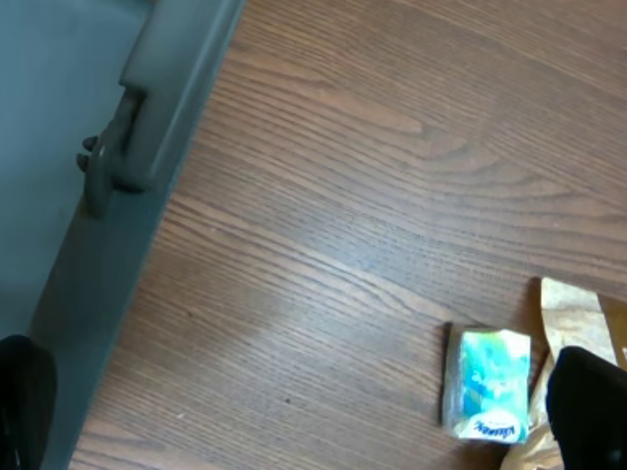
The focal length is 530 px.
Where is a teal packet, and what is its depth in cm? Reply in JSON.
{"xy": [485, 354], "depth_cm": 35.5}
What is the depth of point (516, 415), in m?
0.351
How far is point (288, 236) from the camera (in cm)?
38.1
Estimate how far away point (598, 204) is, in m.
0.414
